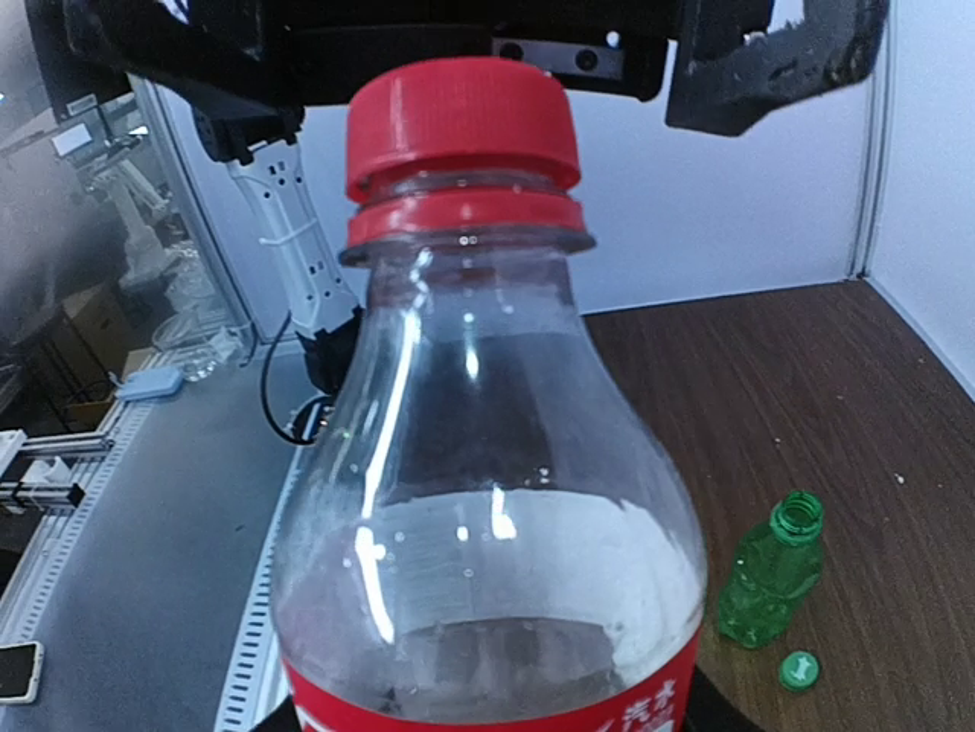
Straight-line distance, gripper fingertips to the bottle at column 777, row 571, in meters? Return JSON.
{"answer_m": 0.248}
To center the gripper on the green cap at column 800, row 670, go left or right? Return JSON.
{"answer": "right"}
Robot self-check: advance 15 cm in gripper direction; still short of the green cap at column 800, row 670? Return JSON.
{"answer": false}
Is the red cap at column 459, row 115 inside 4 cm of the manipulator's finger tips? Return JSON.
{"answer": false}
